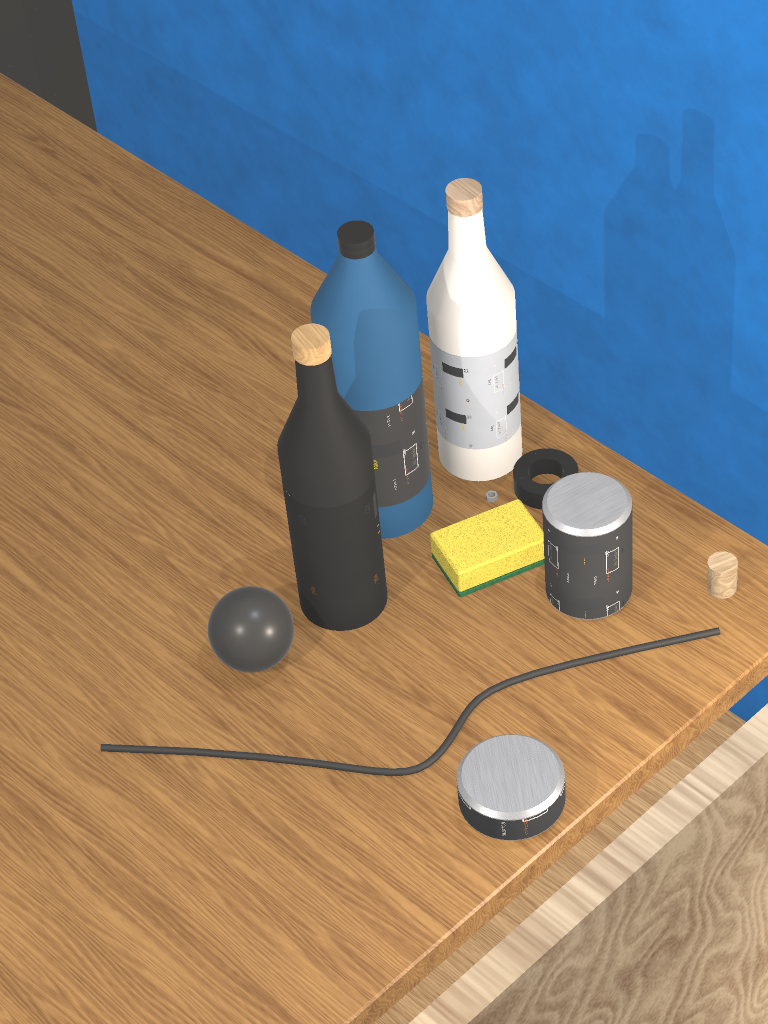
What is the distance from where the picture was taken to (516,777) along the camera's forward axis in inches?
74.86

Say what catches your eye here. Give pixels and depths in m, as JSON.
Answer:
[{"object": "cylinder", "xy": [722, 575], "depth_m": 2.042}, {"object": "bottle", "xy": [380, 372], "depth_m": 2.002}]

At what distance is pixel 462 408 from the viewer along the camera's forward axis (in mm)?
2122

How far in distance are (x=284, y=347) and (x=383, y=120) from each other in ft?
1.725

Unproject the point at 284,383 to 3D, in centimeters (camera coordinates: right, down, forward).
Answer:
(-9.4, -12.1, 229.3)

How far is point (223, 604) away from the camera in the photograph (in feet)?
6.595

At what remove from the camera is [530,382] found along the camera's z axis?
2.837 metres

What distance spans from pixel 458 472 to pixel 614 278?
50.2 centimetres

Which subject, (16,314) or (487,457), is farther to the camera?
(16,314)

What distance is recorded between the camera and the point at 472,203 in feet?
6.523

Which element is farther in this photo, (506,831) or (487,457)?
(487,457)

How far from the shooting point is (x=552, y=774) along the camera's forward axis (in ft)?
6.236

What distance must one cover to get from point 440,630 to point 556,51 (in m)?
0.702

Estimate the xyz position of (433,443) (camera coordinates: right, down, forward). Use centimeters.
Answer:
(4.5, -6.3, 222.1)

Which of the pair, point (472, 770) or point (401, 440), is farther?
point (401, 440)

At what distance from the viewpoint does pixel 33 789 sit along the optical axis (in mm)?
1974

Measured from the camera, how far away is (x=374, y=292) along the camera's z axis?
1966mm

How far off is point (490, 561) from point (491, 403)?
14.4 cm
